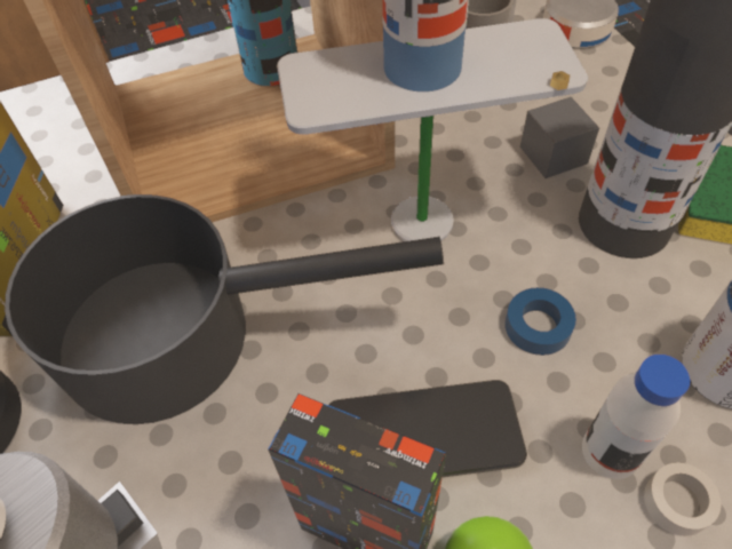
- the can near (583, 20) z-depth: 79.1 cm
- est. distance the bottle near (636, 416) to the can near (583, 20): 53.1 cm
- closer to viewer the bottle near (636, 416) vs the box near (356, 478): The box
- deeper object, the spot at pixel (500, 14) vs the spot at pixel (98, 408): The spot at pixel (500, 14)
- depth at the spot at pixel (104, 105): 61.5 cm
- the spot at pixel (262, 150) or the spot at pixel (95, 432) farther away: The spot at pixel (262, 150)
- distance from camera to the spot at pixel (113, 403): 51.8 cm
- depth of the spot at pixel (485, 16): 70.2 cm
